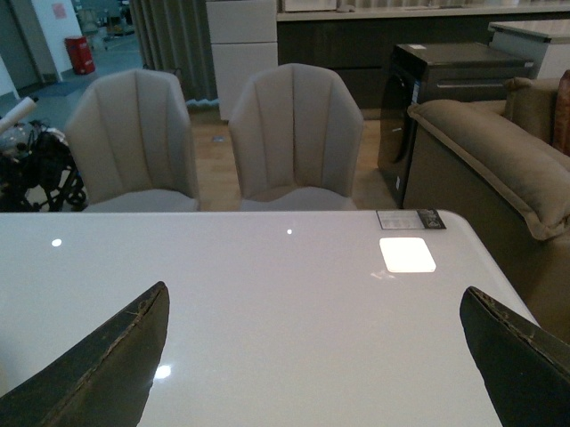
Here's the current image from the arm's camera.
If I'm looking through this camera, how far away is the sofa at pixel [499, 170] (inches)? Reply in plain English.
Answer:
45.7 inches, roughly.
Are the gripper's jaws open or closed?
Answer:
The gripper's jaws are wide open.
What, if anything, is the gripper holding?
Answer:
The gripper isn't holding anything.
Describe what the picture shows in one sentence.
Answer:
Two dark gripper fingers reach over a mostly bare, shiny white table, with two light padded chairs behind it, a brown sofa on the right and kitchen-style cabinets in the background.
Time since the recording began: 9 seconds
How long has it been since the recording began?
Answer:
It has been 9 seconds since the recording began.
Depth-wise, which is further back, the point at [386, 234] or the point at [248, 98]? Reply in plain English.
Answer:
It's the point at [248, 98].
